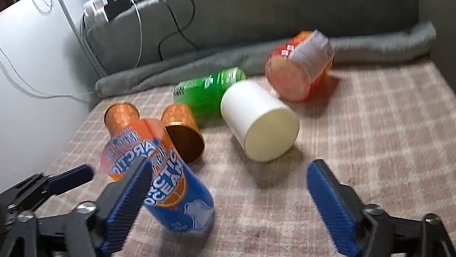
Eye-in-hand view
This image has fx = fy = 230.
In real life, the white cup at (x=265, y=127) is about 0.11 m long.
The estimated width of the white cup at (x=265, y=127) is 0.07 m.
The estimated depth of the orange cup at (x=179, y=120) from the camera is 0.30 m.
The segment joining the cloth at (x=393, y=132) and the orange cup at (x=179, y=120) has a length of 0.28 m.
The white cup at (x=265, y=127) has a depth from the camera of 0.25 m.
